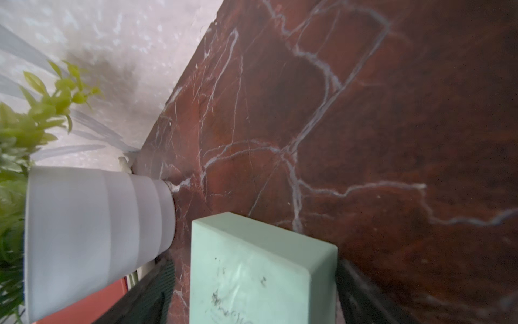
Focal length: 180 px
[request] By how much should the gripper move forward to bring its tips level with the marble at pixel (335, 126) (inches)?
[reply] 1.4
[request] How far is the marble at pixel (335, 126) from the tool's pointing line, up or down, in the wrist camera image (inches)?
[reply] 2.3 up
[request] How far must the arm move sideways so the gripper is aligned with the marble at pixel (335, 126) (inches)?
[reply] 1.8 to the right
